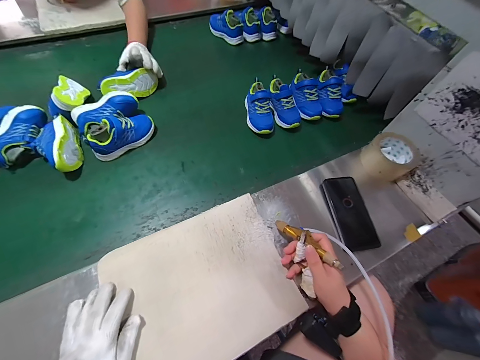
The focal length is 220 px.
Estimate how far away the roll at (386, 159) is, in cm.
53.7
